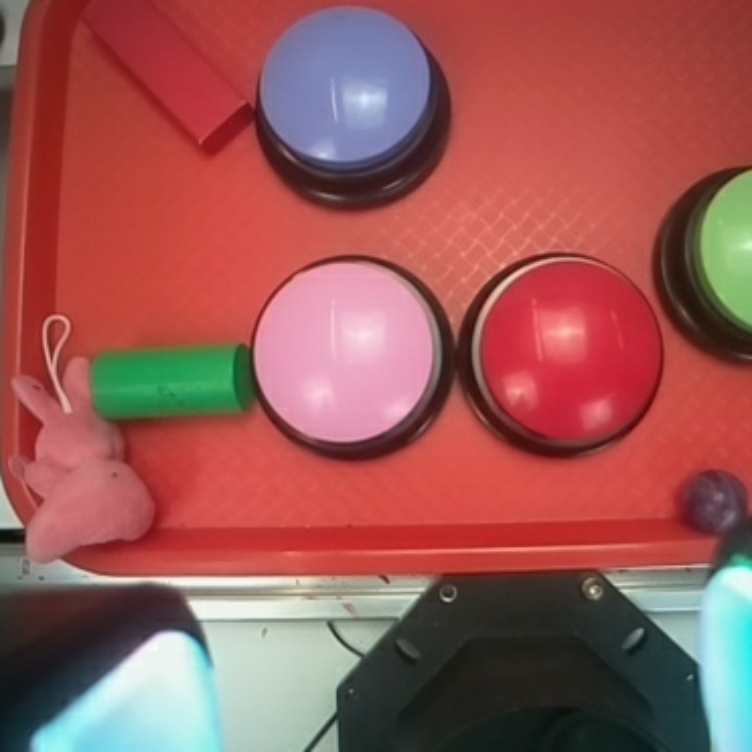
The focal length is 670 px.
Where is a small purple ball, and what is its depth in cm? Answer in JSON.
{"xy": [716, 493], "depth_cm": 28.1}
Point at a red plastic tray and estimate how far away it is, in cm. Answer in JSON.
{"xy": [663, 51], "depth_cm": 30.9}
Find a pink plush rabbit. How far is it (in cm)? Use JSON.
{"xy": [82, 473], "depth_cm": 25.1}
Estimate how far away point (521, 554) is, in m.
0.278
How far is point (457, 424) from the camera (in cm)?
29.1
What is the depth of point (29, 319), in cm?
28.0
